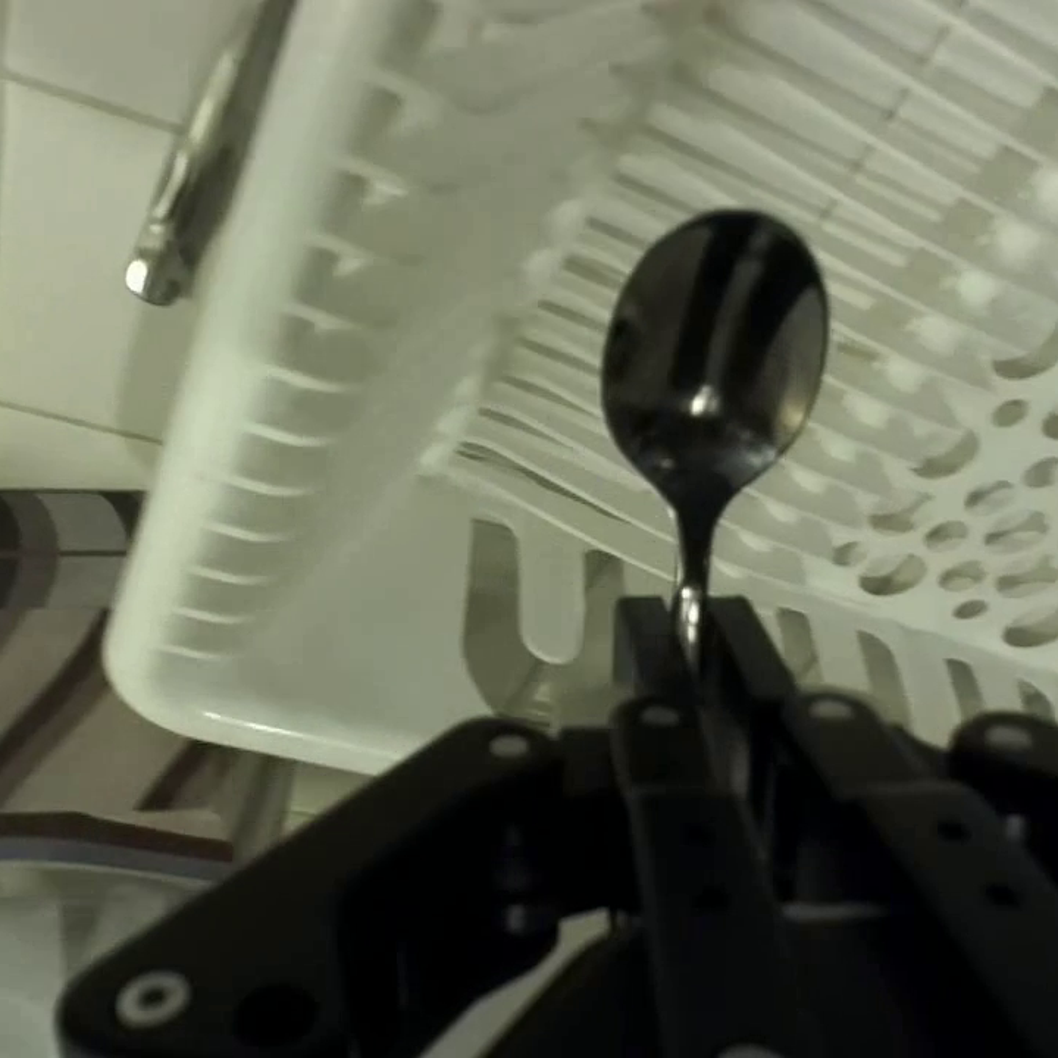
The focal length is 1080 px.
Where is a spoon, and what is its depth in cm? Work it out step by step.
Location: (716, 347)
Endpoints: (601, 390), (773, 463)
Size in pixels = sqrt((773 - 601)^2 + (463 - 390)^2) = 187 px
Actual size: about 2.8 cm
Depth = focal length * actual size / size in pixels = 1080 * 2.8 / 187 = 16.2 cm
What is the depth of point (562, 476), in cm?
35.6
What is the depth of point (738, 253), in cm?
15.6
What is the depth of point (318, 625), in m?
0.302
